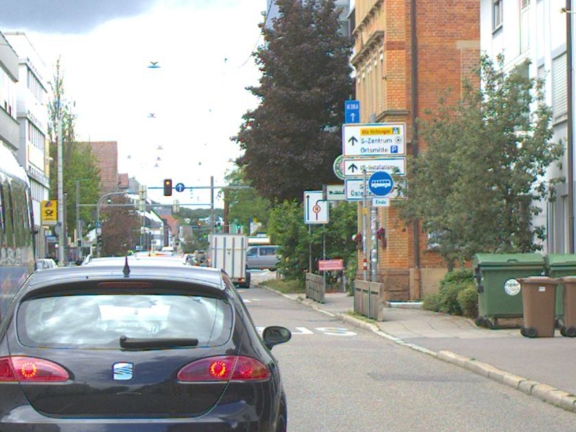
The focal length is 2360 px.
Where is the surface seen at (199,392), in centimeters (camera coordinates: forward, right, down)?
(1191, -45, 88)

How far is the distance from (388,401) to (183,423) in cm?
1291

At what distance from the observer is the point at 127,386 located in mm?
11849

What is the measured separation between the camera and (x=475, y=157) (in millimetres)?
47513

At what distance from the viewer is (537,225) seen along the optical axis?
47564mm

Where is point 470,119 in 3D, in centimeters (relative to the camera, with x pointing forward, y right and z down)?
(5275, 405, -211)

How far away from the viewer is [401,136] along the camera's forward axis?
65.0 meters

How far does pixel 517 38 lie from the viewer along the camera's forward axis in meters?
58.4

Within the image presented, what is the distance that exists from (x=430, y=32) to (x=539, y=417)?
43921mm

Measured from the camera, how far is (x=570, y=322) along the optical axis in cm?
4162

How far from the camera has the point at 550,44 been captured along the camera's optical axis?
5254 centimetres

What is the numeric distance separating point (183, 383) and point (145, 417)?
0.30 m

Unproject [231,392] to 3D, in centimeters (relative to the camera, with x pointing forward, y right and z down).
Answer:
(1187, -28, 88)

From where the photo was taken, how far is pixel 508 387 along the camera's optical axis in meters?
27.0

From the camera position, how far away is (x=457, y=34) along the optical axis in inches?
2589
